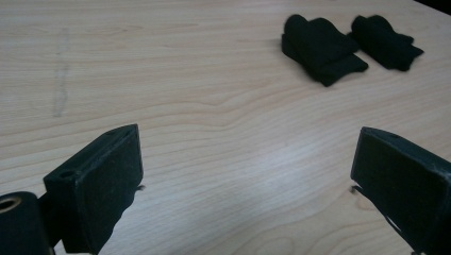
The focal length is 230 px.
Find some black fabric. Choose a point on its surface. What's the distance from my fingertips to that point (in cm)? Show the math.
Where the fingertips would meet: at (245, 143), depth ≈ 11.4 cm
Black fabric: at (317, 46), depth ≈ 24.7 cm
Ahead = object depth − fingertip depth = 24.7 − 11.4 = 13.3 cm
Right of the fingertips ≈ 8.9 cm
Down from the fingertips ≈ -9.5 cm
Distance = √(ahead² + right² + down²) = √(13.3² + 8.9² + (-9.5)²) = 18.6 cm
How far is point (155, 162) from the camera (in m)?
0.154
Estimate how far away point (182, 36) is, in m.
0.284
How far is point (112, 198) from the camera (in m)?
0.072
